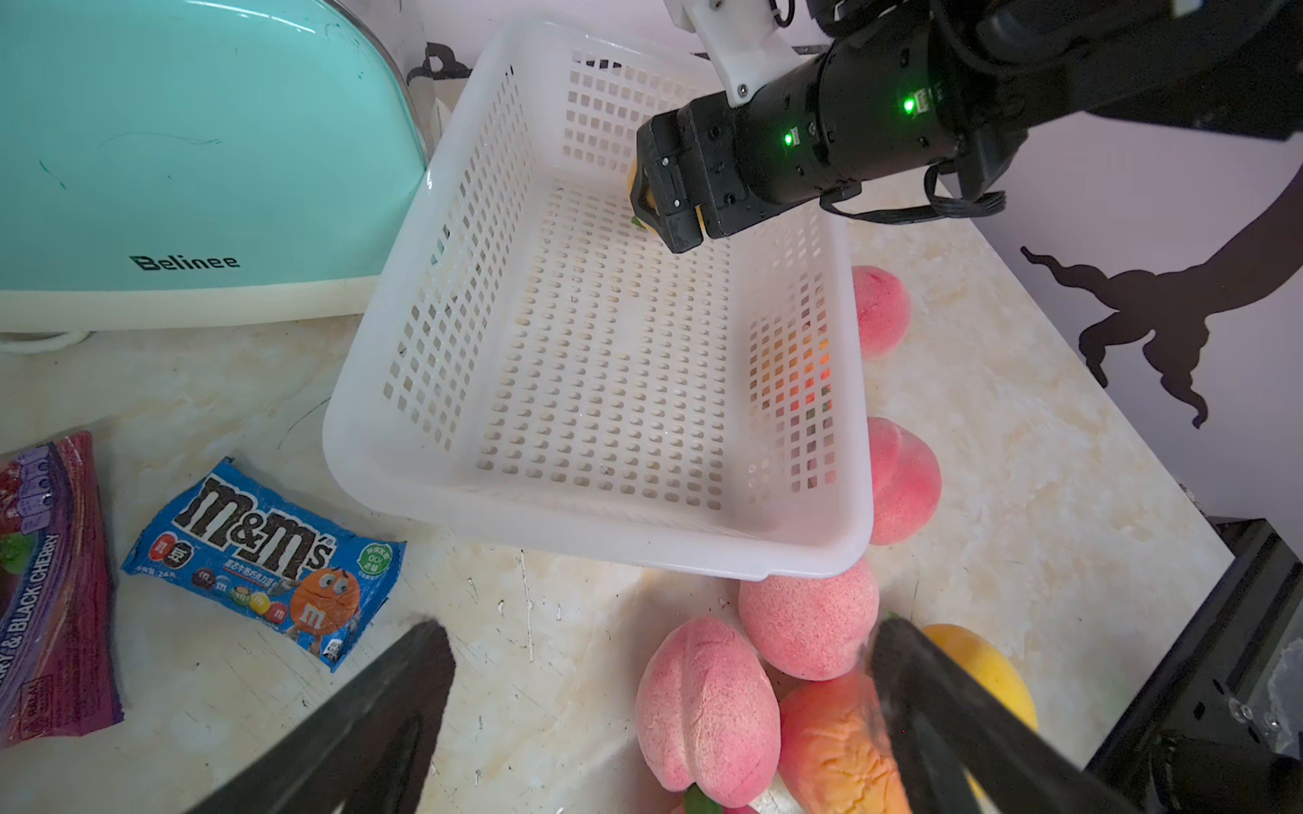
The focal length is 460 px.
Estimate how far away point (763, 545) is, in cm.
21.7
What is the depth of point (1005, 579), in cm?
37.0
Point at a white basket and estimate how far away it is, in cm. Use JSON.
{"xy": [586, 391], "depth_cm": 32.9}
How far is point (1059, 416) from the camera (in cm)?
46.3
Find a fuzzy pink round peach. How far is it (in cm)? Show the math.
Position in the image: (708, 705)
Edge pixels: (636, 718), (777, 706)
Apparent size = √((777 − 636)² + (718 − 706)²) = 142 px
Real size ≈ 7.1 cm
Distance from the camera = focal length × real size / apparent size = 460 × 7.1 / 142 = 23.0 cm
